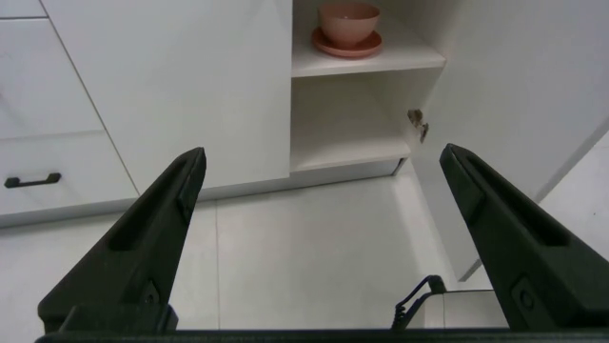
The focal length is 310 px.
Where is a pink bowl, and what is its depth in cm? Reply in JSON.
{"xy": [352, 24], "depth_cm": 62.5}
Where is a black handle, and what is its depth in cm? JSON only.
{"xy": [55, 175], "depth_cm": 62.3}
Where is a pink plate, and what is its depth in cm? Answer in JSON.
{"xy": [371, 44], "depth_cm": 67.0}
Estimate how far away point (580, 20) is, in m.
0.434
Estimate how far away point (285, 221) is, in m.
0.802
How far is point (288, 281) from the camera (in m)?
0.697
